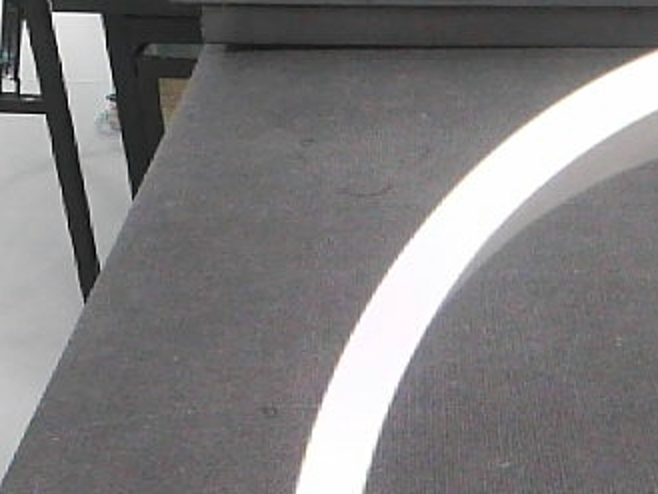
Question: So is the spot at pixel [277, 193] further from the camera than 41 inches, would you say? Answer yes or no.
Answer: no

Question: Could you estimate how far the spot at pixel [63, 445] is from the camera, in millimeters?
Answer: Around 532 millimeters.

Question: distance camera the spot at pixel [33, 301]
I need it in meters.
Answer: It's roughly 1.987 meters from the lens.

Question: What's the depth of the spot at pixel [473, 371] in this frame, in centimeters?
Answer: The camera is 55.3 centimeters from the spot at pixel [473, 371].

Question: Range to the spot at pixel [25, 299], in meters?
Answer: The spot at pixel [25, 299] sits about 1.989 meters away.

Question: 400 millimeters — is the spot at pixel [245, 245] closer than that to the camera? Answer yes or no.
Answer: no

